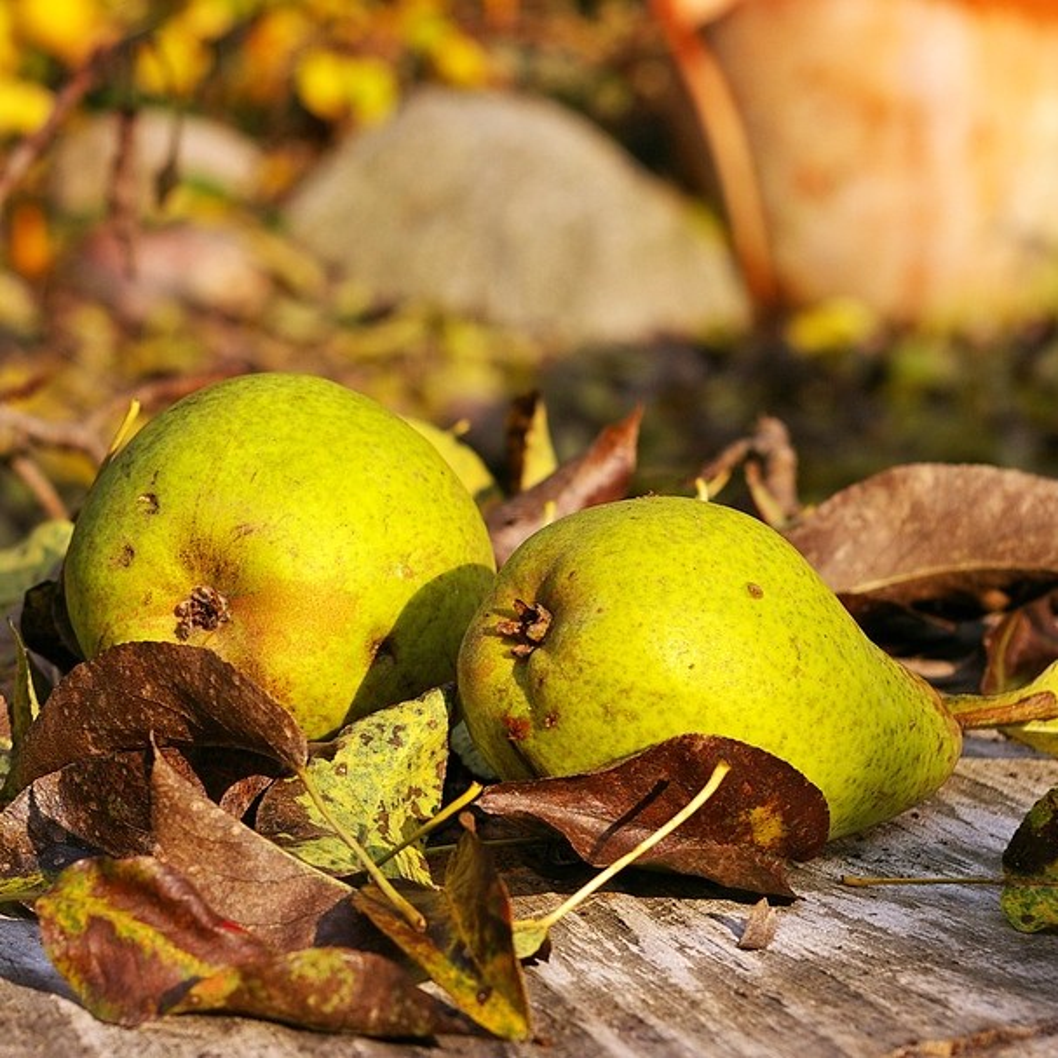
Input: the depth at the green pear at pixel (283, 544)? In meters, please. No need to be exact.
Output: 0.4 meters
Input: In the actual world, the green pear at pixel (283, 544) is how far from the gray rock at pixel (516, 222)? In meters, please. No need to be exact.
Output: 1.1 meters
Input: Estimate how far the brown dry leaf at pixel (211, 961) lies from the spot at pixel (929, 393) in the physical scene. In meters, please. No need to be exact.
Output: 1.0 meters
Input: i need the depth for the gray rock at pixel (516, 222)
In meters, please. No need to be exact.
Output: 1.5 meters
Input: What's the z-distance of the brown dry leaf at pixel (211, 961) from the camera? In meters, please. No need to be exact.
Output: 0.3 meters
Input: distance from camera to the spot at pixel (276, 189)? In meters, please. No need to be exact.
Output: 1.6 meters
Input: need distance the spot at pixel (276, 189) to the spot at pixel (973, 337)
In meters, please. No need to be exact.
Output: 0.5 meters
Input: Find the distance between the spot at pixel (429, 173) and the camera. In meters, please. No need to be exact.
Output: 1.5 meters
